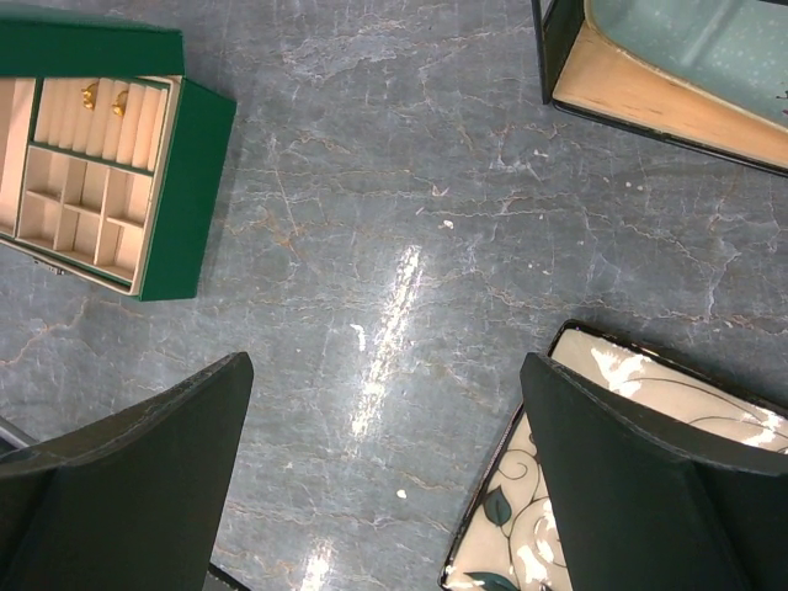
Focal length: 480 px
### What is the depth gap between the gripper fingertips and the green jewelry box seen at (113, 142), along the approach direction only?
25.6 centimeters forward.

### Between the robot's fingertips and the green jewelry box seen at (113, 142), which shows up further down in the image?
In the image, the robot's fingertips appear further down.

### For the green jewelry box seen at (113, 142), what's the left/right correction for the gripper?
Probably 21.5 centimeters to the left.

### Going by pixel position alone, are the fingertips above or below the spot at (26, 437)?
In the picture, the fingertips are above the spot at (26, 437).

